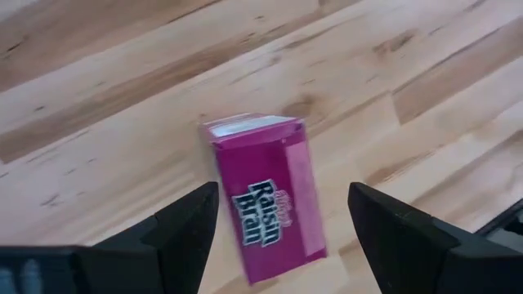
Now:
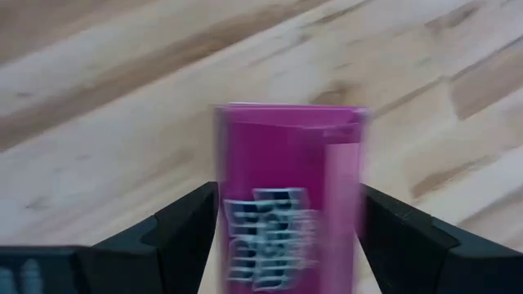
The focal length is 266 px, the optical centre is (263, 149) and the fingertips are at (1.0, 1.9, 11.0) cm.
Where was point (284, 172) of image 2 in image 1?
[261, 171]
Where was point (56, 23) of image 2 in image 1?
[68, 48]
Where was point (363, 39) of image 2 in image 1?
[324, 60]
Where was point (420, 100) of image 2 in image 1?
[370, 109]
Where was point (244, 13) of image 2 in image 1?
[228, 39]
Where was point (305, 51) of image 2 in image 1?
[277, 70]
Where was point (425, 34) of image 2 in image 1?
[373, 56]
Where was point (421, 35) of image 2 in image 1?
[369, 57]
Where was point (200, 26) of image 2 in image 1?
[192, 50]
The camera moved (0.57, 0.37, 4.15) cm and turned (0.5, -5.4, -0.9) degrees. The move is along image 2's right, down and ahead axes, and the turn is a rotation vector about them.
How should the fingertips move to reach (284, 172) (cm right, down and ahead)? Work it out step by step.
In image 1: (261, 171)
Lens distortion: small
With the camera's turn undone = (261, 171) rotated by (-0.5, 5.4, 0.9) degrees = (286, 174)
Shift in x = 286 - 284 = 2 px, too small to triangulate
Depth: about 8.4 cm
Right of the camera = (x - centre x) * depth / focal length = (284 - 263) * 8.4 / 266 = 0.7 cm
Down from the camera = (y - centre y) * depth / focal length = (172 - 149) * 8.4 / 266 = 0.7 cm
From the fingertips = (right, down, depth) - fingertips = (0.7, 0.7, 8.4) - (1.0, 1.9, 11.0) = (-0.3, -1.2, -2.6) cm
Between the fingers? no
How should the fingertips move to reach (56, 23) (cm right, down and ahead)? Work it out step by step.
In image 1: (68, 48)
Lens distortion: small
With the camera's turn undone = (68, 48) rotated by (-0.5, 5.4, 0.9) degrees = (106, 54)
Shift in x = 106 - 56 = 50 px
Pixels from centre = 106 - 263 = -157 px
Depth = (focal length * move right - pixels from centre * move ahead) / shift = (266 * 0.57 - (-157) * 4.15) / 50 = (151.62 - (-651.55)) / 50 = 803.17 / 50 = 16.1 cm
Right of the camera: about -12.7 cm
Down from the camera: about -7.8 cm
From the fingertips = (right, down, depth) - fingertips = (-12.7, -7.8, 16.1) - (1.0, 1.9, 11.0) = (-13.7, -9.7, 5.1) cm
Between the fingers? no
